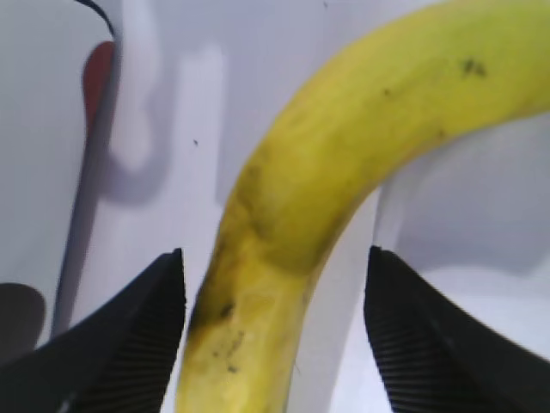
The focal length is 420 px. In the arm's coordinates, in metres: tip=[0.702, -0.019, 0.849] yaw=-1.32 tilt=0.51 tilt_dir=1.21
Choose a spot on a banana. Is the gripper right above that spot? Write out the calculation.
Banana: at (457, 68)
Going straight down, the gripper lands at: (272, 279)
Offset right in the picture ≈ 0.045 m
Offset up in the picture ≈ 0.055 m
Picture right, in the arm's axes = (cos(yaw), sin(yaw)) = (cos(-1.32), sin(-1.32)) = (0.248, -0.969)
Picture up, in the arm's axes = (-sin(yaw), cos(yaw)) = (0.969, 0.248)
Move = offset right × picture right + offset up × picture up = 0.045 × (0.248, -0.969) + 0.055 × (0.969, 0.248) = (0.064, -0.030) m
Goal = tip + move = (0.702, -0.019) + (0.064, -0.030) = (0.766, -0.049) m
Distance to move = √(0.064² + (-0.030)²) = 0.071 m
Lined up (within 0.02 m)? 0.071 ≥ 0.02, so no
